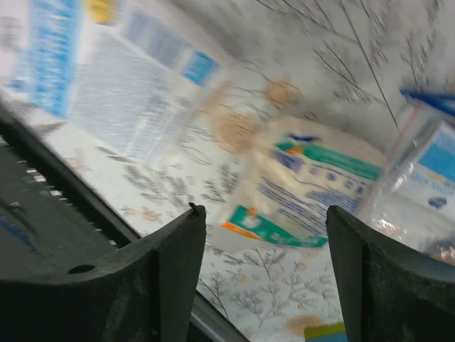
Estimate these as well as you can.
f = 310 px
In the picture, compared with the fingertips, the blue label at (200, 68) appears higher.
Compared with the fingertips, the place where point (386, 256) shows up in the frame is lower.
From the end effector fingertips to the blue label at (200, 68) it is 8.0 centimetres.
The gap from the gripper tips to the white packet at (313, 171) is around 5.1 centimetres.
